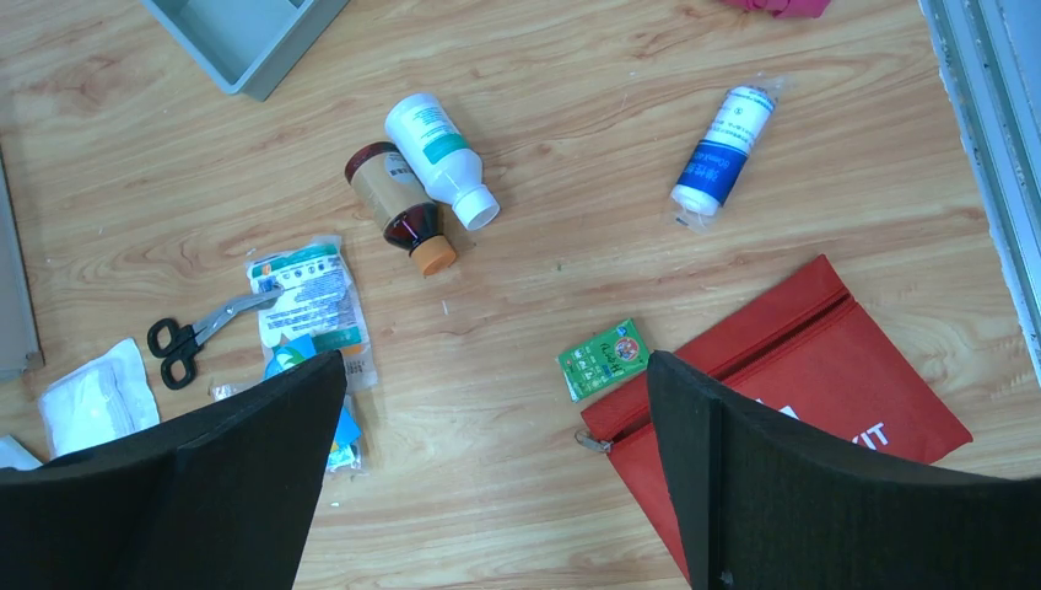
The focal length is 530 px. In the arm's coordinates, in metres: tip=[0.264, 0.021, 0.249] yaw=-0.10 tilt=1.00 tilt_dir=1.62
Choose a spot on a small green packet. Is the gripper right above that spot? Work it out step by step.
Small green packet: pixel (609, 357)
Spot straight below the gripper: (578, 357)
Offset right in the picture ~ 0.020 m
Offset up in the picture ~ 0.000 m
Picture right, in the arm's axes = (cos(yaw), sin(yaw)) = (cos(-0.10), sin(-0.10)) = (0.995, -0.100)
Picture up, in the arm's axes = (-sin(yaw), cos(yaw)) = (0.100, 0.995)
Move = offset right * picture right + offset up * picture up = 0.020 * (0.995, -0.100) + 0.000 * (0.100, 0.995) = (0.020, -0.002) m
New position = tip + move = (0.264, 0.021) + (0.020, -0.002) = (0.284, 0.019) m
Length of the move = sqrt(0.020**2 + (-0.002)**2) = 0.02010 m
Lined up (within 0.02 m)? 0.02010 >= 0.02, so no
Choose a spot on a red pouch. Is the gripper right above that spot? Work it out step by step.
Red pouch: pixel (801, 353)
Spot straight below the gripper: (578, 357)
Offset right in the picture ~ 0.137 m
Offset up in the picture ~ 0.003 m
Picture right, in the arm's axes = (cos(yaw), sin(yaw)) = (cos(-0.10), sin(-0.10)) = (0.995, -0.100)
Picture up, in the arm's axes = (-sin(yaw), cos(yaw)) = (0.100, 0.995)
Move = offset right * picture right + offset up * picture up = 0.137 * (0.995, -0.100) + 0.003 * (0.100, 0.995) = (0.137, -0.011) m
New position = tip + move = (0.264, 0.021) + (0.137, -0.011) = (0.401, 0.010) m
Length of the move = sqrt(0.137**2 + (-0.011)**2) = 0.137 m
Lined up (within 0.02 m)? 0.137 >= 0.02, so no
